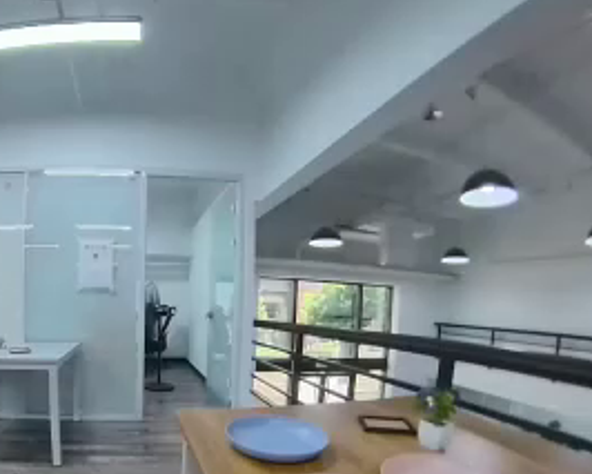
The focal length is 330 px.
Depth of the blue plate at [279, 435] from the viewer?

about 0.78m

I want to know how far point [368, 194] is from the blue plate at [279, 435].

about 6.01m

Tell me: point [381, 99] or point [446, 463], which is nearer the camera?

point [446, 463]

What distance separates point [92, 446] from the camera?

about 1.80m

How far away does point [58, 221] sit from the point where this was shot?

about 2.53m

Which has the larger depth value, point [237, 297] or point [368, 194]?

point [368, 194]

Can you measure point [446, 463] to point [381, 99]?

about 1.71m

